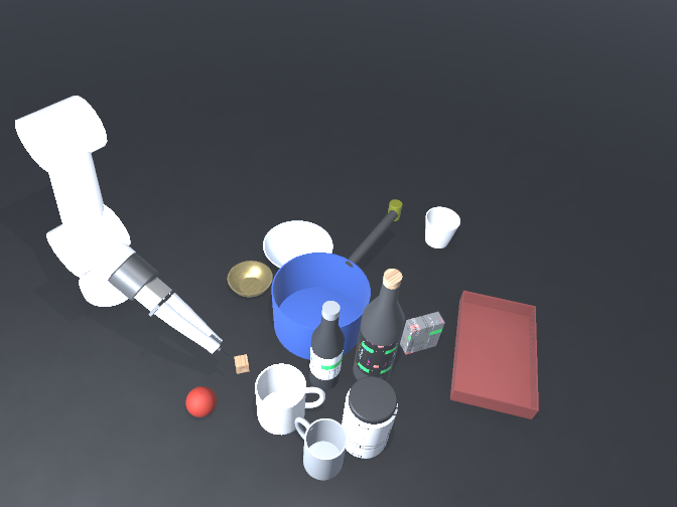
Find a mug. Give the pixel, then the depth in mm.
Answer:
(322, 445), 969 mm

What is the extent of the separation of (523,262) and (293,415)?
0.711 metres

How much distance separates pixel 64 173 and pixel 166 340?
1.334ft

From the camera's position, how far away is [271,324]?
1.144m

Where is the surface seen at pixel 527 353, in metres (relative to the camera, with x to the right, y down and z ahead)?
(0.403, 0.214, 1.136)

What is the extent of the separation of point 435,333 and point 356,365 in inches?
7.09

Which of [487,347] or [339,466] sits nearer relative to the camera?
[339,466]

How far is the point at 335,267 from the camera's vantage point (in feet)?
3.809

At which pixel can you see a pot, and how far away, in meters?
(317,287), 1.217 meters

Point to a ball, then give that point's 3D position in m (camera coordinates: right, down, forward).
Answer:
[200,401], at (-0.247, 0.267, 0.958)

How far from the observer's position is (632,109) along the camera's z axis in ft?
6.095

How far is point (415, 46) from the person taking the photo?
2.059m

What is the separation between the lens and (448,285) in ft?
4.114

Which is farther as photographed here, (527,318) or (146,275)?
(527,318)

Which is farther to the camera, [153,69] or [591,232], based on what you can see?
[153,69]

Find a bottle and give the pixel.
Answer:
[380,330]

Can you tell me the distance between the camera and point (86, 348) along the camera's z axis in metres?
1.073

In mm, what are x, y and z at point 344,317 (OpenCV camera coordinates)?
(12, 140, 1165)

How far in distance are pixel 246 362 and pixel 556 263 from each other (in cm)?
80.1

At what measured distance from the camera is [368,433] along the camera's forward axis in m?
0.878

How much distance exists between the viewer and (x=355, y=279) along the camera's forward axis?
1.146 m
